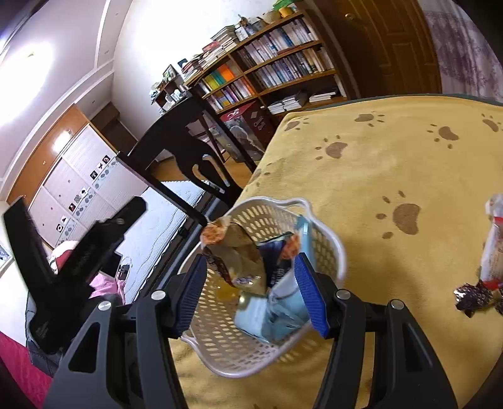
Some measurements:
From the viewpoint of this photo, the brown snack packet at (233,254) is 0.191m away.
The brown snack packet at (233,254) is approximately 0.054m in width.
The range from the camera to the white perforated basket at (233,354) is 0.152m.
